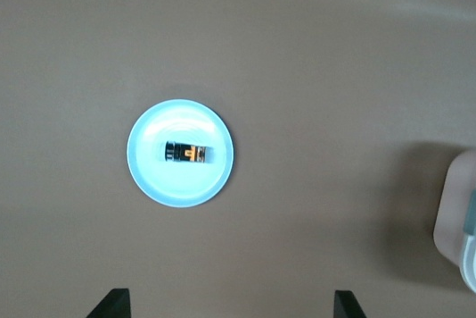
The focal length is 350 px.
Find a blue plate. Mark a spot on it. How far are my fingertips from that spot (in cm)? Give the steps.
Where the fingertips would meet: pixel (232, 309), depth ≈ 16.4 cm
Blue plate: pixel (178, 184), depth ≈ 60.8 cm
Ahead = object depth - fingertip depth = 60.8 - 16.4 = 44.4 cm
Right of the fingertips ≈ -12.2 cm
Down from the fingertips ≈ -5.3 cm
Straight-line distance = sqrt(ahead^2 + right^2 + down^2) = sqrt(44.4^2 + (-12.2)^2 + (-5.3)^2) = 46.3 cm
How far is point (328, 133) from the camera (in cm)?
60.4
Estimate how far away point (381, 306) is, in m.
0.633
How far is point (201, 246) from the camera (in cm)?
62.6
